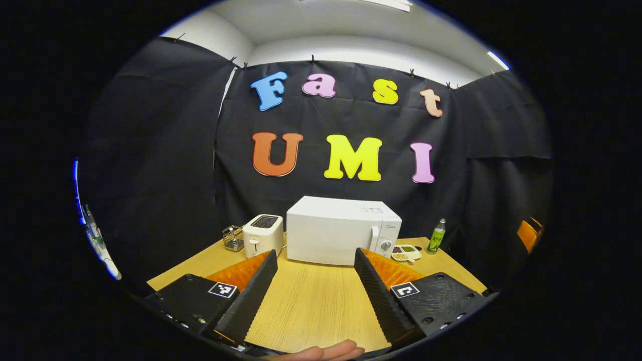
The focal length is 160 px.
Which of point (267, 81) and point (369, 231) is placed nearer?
point (369, 231)

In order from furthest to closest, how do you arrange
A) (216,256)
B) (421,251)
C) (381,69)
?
(381,69) → (421,251) → (216,256)

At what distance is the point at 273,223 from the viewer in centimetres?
59.7

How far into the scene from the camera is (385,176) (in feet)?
2.920

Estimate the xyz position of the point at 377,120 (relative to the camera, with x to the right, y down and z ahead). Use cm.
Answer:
(36.3, -44.3, 88.5)

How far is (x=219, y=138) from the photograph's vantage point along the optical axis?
0.858 m

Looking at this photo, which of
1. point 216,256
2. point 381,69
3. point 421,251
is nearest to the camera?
point 216,256

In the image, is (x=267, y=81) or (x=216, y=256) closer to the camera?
(x=216, y=256)

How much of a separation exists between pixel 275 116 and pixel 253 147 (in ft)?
0.826

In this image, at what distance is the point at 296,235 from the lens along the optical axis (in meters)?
0.522

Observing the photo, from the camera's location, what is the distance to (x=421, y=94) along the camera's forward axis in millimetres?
817

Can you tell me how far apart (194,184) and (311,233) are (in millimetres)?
747

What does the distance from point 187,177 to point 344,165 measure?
92.0 cm

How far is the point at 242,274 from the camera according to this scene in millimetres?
90

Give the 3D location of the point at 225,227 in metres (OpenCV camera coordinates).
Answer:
(-0.638, 0.346, 0.921)

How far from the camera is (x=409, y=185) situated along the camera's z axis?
86.6 cm

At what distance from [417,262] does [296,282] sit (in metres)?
0.500

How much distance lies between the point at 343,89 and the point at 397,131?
1.527 ft

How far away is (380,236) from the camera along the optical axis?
0.484m

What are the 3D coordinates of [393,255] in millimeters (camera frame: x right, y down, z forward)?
(322, 361, 575)

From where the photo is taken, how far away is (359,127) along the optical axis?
2.954 ft

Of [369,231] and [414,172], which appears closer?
[369,231]

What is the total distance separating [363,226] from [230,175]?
0.823 metres
